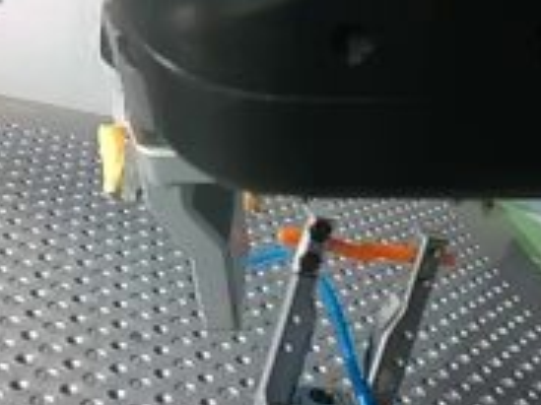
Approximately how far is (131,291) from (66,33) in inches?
28.70

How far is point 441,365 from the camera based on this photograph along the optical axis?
1.586ft

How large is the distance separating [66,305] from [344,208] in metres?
0.273

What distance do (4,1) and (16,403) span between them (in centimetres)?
84.9

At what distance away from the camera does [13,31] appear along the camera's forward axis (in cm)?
114.0

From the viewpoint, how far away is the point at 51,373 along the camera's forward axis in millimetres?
400

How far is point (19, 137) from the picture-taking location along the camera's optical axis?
65.2 centimetres

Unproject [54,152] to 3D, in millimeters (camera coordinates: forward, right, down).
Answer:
(644, -150, -34)

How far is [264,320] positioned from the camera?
0.483 metres

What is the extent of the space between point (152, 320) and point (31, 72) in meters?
0.772

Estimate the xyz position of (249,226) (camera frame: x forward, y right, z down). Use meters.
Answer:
(0.590, -0.013, 0.016)

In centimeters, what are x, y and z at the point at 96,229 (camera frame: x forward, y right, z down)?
(54.3, -10.3, 1.6)

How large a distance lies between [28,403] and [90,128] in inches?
14.19

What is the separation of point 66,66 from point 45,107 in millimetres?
448

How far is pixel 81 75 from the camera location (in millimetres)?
1159

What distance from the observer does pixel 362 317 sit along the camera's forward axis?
51.4cm

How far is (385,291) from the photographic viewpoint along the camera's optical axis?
55.3 centimetres

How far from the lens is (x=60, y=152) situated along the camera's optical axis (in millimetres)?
647
